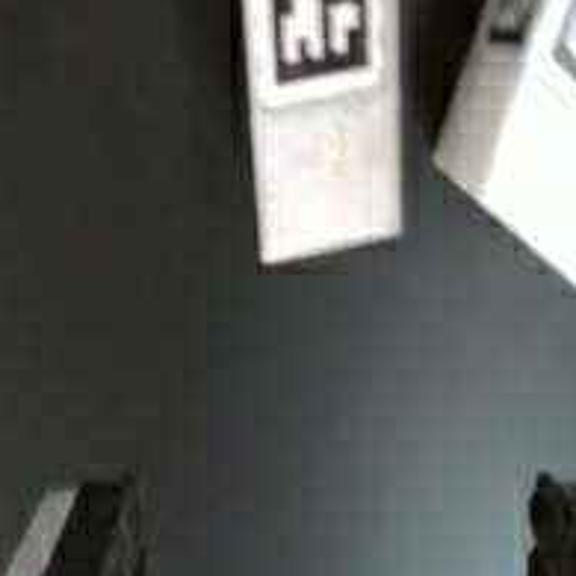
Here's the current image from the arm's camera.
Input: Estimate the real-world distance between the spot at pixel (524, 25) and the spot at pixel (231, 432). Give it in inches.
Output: 3.9
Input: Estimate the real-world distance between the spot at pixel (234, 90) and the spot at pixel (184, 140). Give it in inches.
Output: 0.6
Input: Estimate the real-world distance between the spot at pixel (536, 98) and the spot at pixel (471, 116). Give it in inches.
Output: 0.7
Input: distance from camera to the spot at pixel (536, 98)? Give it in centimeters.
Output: 9.6
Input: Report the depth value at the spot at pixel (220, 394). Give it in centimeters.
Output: 13.9
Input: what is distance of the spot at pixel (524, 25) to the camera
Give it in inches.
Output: 3.9
